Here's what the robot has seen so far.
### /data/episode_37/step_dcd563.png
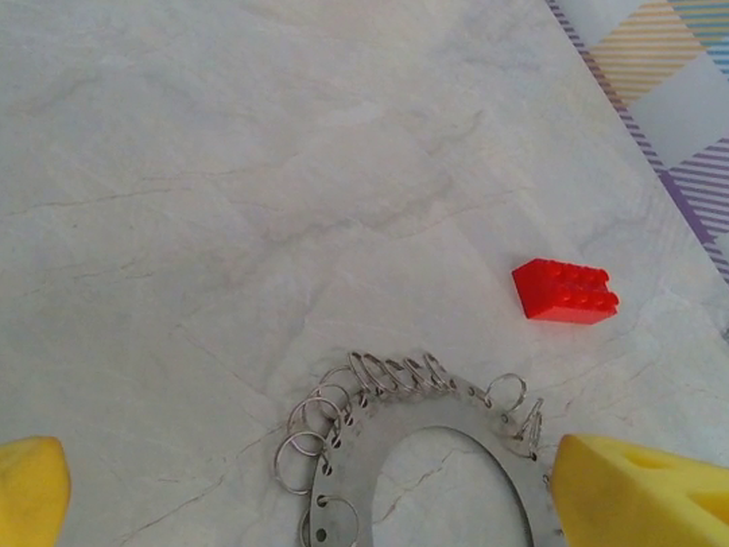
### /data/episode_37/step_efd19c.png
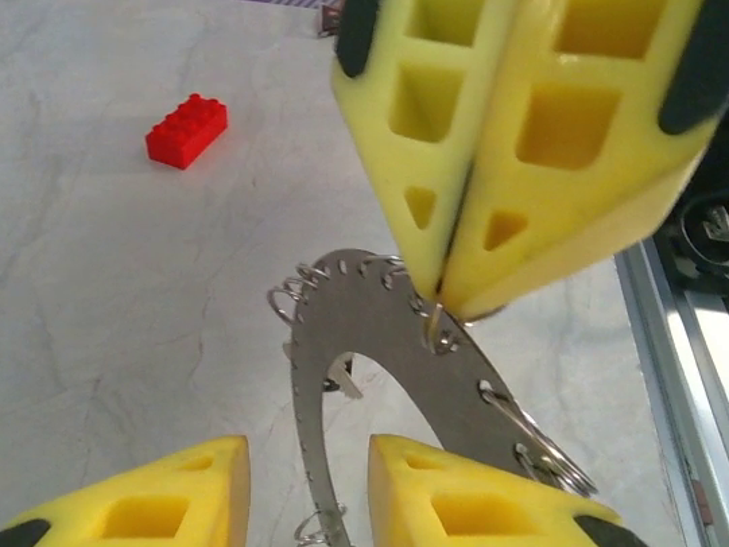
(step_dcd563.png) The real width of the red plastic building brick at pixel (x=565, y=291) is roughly 3.5 cm.
